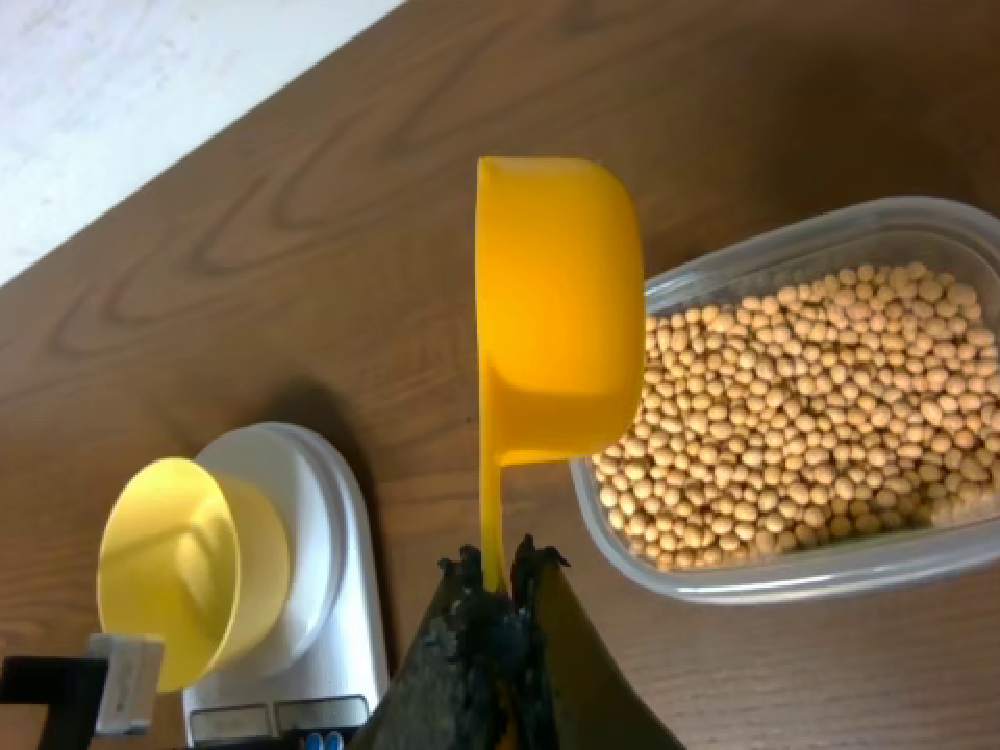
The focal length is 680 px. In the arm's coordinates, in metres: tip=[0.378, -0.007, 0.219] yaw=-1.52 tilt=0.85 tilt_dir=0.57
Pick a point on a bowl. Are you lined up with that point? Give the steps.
Bowl: pixel (894, 230)
Going straight down, the gripper lands at: (714, 590)
Error right in the image ≈ 0.069 m
Error up in the image ≈ 0.114 m
Image right, in the arm's axes = (cos(yaw), sin(yaw)) = (cos(-1.52), sin(-1.52)) = (0.051, -0.999)
Image up, in the arm's axes = (-sin(yaw), cos(yaw)) = (0.999, 0.051)
Move = error right × image right + error up × image up = 0.069 × (0.051, -0.999) + 0.114 × (0.999, 0.051) = (0.117, -0.063) m
Target = tip + move = (0.378, -0.007) + (0.117, -0.063) = (0.495, -0.070) m
Length of the move = √(0.117² + (-0.063)²) = 0.133 m
Lined up (within 0.02 m)? 0.133 ≥ 0.02, so no
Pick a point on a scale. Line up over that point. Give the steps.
Scale: pixel (296, 694)
Going straight down, the gripper lands at: (714, 590)
Error right in the image ≈ -0.238 m
Error up in the image ≈ -0.061 m
Image right, in the arm's axes = (cos(yaw), sin(yaw)) = (cos(-1.52), sin(-1.52)) = (0.051, -0.999)
Image up, in the arm's axes = (-sin(yaw), cos(yaw)) = (0.999, 0.051)
Move = error right × image right + error up × image up = -0.238 × (0.051, -0.999) + (-0.061) × (0.999, 0.051) = (-0.073, 0.235) m
Target = tip + move = (0.378, -0.007) + (-0.073, 0.235) = (0.305, 0.228) m
Length of the move = √((-0.073)² + 0.235²) = 0.246 m
Already lined up (within 0.02 m)? 0.246 ≥ 0.02, so no
